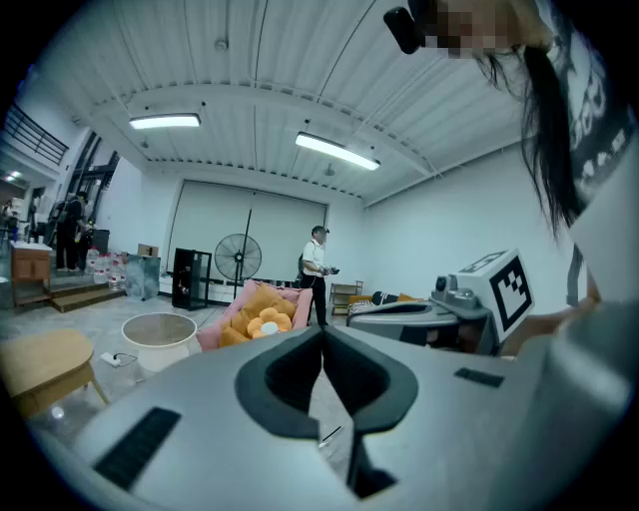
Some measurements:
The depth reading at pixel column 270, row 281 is 320 cm.
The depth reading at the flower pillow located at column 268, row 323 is 96 cm.
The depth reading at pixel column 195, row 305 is 212 cm.
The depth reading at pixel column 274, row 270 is 322 cm.
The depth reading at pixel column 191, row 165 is 239 cm.
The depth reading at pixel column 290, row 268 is 333 cm.
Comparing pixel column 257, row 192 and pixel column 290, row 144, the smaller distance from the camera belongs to pixel column 290, row 144.
